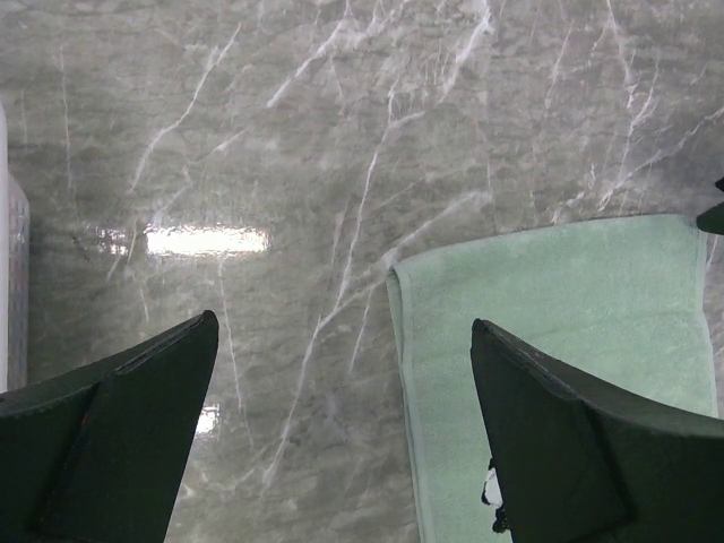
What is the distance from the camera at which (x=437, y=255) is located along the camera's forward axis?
0.312 meters

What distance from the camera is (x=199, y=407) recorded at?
0.440ft

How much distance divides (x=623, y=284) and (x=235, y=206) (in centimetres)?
29.2

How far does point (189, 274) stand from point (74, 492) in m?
0.213

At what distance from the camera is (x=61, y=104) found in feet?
0.876

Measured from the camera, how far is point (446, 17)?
322mm

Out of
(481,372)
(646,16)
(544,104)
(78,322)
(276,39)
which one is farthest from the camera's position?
(646,16)

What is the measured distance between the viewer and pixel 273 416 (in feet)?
0.934

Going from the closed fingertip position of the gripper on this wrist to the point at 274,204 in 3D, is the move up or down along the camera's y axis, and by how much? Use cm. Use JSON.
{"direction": "up", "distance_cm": 6.4}

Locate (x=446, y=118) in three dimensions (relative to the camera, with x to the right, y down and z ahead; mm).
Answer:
(62, -113, 319)

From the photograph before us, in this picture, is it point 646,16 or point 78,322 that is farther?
point 646,16

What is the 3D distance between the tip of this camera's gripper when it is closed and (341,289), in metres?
0.148

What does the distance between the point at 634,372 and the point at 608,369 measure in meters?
0.023

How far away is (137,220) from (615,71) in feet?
1.230

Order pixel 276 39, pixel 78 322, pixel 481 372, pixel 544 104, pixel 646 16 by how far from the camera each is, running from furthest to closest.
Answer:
pixel 646 16, pixel 544 104, pixel 276 39, pixel 78 322, pixel 481 372

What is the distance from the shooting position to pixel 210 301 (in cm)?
28.0

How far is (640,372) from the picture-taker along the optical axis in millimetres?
336

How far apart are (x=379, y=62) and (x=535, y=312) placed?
211 mm

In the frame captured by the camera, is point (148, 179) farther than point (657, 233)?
No

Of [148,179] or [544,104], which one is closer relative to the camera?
[148,179]

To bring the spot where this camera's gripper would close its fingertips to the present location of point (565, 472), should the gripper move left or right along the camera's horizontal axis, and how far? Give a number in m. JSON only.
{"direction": "right", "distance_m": 0.044}

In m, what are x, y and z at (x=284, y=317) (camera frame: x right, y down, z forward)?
(-0.049, 0.028, 0.289)

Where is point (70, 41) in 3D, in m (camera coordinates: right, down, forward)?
(-0.178, -0.144, 0.270)

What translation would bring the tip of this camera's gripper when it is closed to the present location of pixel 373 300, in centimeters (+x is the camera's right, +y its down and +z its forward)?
(1.5, 0.0, 15.2)

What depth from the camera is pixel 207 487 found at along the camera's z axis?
274mm

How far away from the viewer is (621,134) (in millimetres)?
350

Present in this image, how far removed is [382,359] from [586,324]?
0.518 ft
